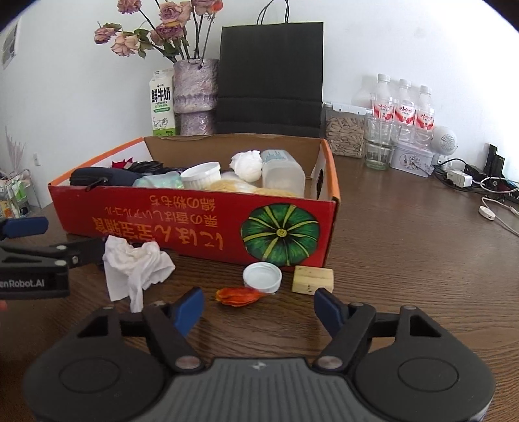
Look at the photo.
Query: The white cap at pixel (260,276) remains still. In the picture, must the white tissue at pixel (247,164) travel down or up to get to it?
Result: down
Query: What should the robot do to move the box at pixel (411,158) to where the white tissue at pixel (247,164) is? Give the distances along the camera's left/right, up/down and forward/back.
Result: left: 35.9cm; down: 9.9cm; back: 20.6cm
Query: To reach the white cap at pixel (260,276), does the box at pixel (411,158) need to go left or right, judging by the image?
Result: left
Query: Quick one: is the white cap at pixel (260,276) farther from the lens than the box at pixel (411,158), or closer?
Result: closer
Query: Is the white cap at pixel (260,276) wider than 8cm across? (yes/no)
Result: no
